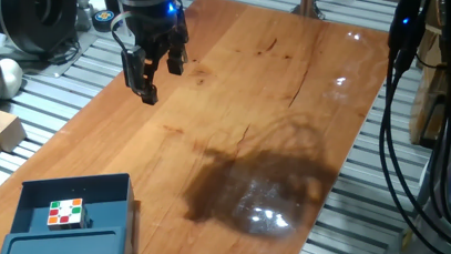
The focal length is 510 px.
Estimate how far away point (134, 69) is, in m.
0.743
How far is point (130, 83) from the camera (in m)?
0.769
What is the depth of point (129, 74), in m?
0.755
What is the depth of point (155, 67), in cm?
77.5
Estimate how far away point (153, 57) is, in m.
0.768
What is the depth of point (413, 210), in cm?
73.0
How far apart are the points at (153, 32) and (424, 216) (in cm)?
46.1
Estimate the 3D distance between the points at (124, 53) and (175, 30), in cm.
12.7
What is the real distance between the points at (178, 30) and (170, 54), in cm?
4.4
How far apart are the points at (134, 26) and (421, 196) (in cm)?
47.5
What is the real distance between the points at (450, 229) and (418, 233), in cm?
5.2
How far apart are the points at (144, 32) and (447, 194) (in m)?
0.477
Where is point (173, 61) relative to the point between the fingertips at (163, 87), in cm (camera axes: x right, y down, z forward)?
1.6, -4.5, 0.8
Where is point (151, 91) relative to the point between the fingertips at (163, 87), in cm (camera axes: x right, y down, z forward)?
-1.3, 1.7, -5.1
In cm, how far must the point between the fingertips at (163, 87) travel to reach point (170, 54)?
5.5
